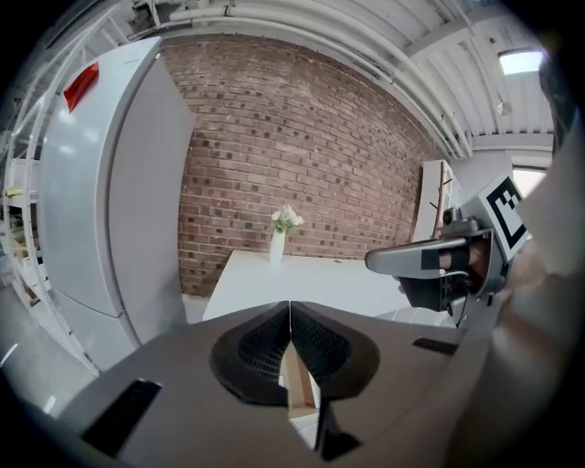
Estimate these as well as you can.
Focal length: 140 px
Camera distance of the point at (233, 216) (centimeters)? Approx. 81.4 cm
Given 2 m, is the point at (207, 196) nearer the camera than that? Yes
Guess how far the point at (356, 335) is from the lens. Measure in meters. Approx. 0.055 m
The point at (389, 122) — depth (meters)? Approx. 0.958 m
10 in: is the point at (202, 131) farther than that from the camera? Yes
